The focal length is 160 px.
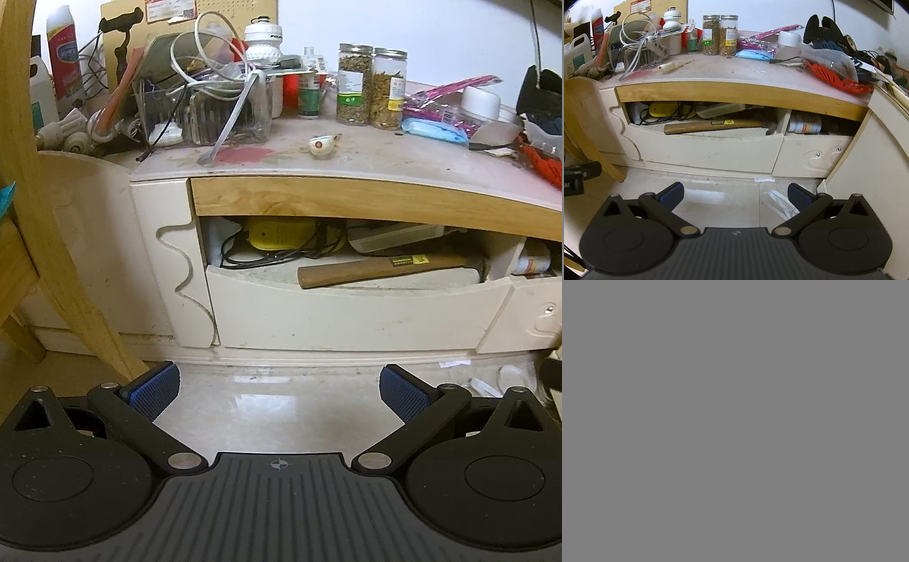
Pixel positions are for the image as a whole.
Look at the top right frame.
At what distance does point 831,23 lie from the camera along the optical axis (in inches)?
11.44

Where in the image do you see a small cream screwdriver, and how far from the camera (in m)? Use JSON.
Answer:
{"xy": [667, 67], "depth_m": 0.326}

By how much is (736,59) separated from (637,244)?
1.707 feet

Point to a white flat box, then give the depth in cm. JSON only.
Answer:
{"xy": [721, 110], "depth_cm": 46.4}

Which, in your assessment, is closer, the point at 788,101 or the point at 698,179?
the point at 788,101

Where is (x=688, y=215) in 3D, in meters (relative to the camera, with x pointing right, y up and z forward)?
(-0.151, -0.220, 0.464)

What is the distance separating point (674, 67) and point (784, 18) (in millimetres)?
513

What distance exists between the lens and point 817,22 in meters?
0.34

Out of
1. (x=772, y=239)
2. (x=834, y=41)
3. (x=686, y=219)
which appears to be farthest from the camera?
(x=686, y=219)

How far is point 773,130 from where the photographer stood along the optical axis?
453 millimetres

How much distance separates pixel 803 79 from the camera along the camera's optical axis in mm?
358

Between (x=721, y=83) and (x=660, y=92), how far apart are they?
0.15 metres

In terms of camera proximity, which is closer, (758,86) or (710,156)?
(758,86)

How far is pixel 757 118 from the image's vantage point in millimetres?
480

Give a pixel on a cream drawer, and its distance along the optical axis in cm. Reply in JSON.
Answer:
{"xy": [704, 153], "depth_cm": 46.8}

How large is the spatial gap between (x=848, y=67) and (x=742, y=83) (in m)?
0.26

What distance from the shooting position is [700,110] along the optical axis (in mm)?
474

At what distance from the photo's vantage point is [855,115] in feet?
1.11

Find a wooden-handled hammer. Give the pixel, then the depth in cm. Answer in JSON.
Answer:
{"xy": [715, 126], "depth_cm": 44.6}

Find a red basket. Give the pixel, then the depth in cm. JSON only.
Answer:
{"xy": [835, 80], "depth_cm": 31.7}

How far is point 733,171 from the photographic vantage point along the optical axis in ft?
1.75

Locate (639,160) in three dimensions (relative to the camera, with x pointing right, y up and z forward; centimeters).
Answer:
(-36.4, -5.5, 53.0)
